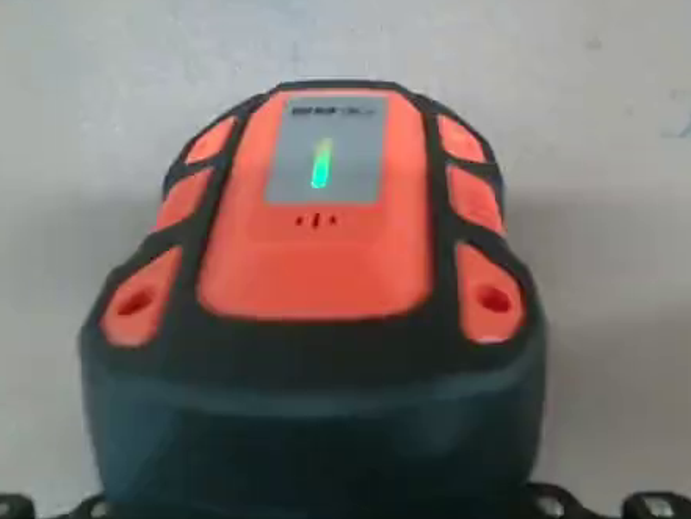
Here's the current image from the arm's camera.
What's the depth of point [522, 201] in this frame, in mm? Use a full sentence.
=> From where the picture was taken, point [522, 201] is about 178 millimeters away.
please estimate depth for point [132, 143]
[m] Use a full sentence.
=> Point [132, 143] lies at roughly 0.178 meters from the camera.
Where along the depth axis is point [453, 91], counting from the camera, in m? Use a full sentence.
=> The distance from the camera to point [453, 91] is 0.173 meters.
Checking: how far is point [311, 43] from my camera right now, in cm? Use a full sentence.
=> The estimated depth of point [311, 43] from the camera is 17.2 centimeters.
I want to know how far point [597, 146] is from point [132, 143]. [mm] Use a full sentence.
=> The vector from point [597, 146] to point [132, 143] has a length of 137 millimeters.
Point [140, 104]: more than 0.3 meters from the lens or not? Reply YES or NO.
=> NO
